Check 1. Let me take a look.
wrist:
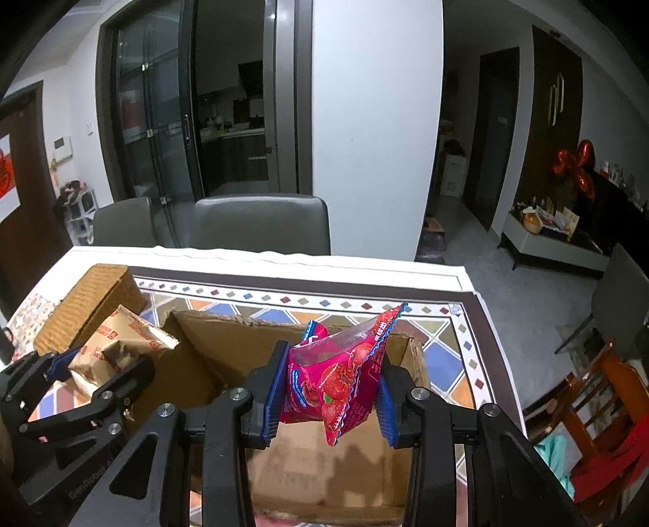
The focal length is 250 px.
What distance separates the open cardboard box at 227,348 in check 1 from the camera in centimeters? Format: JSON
{"estimate_cm": 23.4}
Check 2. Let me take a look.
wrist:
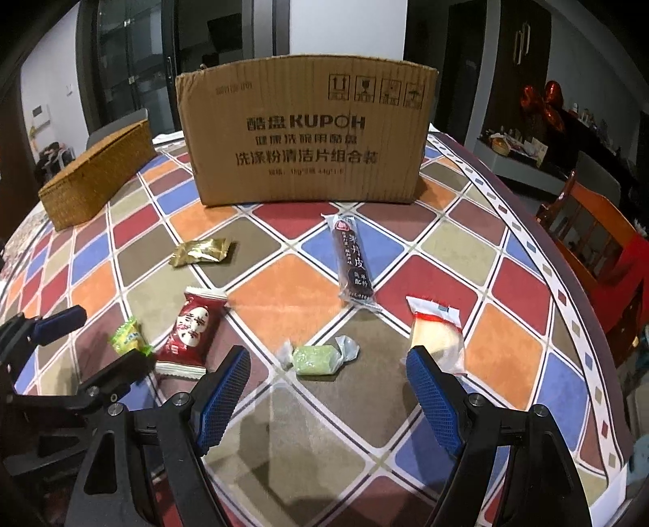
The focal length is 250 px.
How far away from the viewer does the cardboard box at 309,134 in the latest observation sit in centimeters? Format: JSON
{"estimate_cm": 19.2}
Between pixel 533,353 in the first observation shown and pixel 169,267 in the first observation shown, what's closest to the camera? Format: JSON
{"estimate": "pixel 169,267 in the first observation shown"}
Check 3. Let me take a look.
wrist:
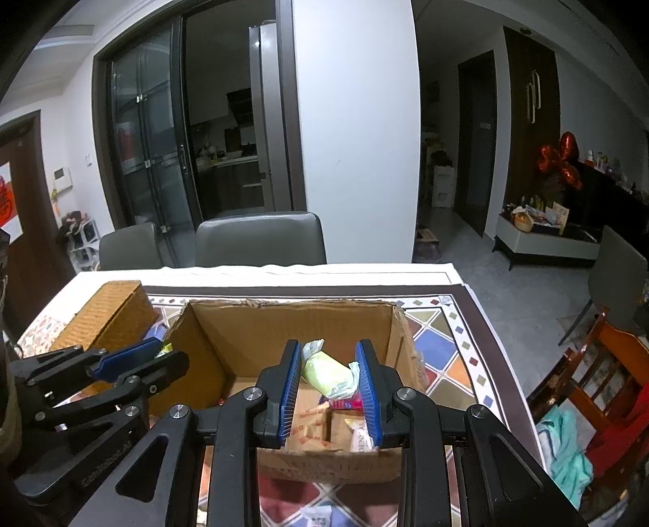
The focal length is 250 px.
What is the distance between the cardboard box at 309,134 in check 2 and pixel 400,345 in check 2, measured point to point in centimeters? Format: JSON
{"estimate_cm": 18.4}
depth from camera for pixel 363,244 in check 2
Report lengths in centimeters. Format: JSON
{"estimate_cm": 21.3}
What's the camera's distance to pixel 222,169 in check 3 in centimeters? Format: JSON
{"estimate_cm": 296.1}
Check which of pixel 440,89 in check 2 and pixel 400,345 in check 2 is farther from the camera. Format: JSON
{"estimate": "pixel 440,89 in check 2"}
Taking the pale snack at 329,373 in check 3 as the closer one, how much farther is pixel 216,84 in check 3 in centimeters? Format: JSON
{"estimate_cm": 226.2}
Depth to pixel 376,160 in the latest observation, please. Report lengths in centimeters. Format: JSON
{"estimate_cm": 112.4}
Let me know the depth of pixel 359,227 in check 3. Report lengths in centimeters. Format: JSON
{"estimate_cm": 133.4}
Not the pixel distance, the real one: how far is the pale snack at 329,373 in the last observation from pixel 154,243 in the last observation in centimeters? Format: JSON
{"estimate_cm": 88.4}
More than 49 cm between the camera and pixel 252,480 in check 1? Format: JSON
{"estimate": false}
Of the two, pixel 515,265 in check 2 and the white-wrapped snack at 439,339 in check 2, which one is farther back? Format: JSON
{"estimate": "pixel 515,265 in check 2"}
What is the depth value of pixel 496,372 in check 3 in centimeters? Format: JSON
{"estimate_cm": 30.3}
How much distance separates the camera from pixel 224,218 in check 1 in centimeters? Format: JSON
{"estimate_cm": 57.5}
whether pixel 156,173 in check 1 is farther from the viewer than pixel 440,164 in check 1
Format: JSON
{"estimate": false}
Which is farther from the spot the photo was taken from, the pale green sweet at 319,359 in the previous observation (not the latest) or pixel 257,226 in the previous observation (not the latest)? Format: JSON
{"estimate": "pixel 257,226 in the previous observation (not the latest)"}
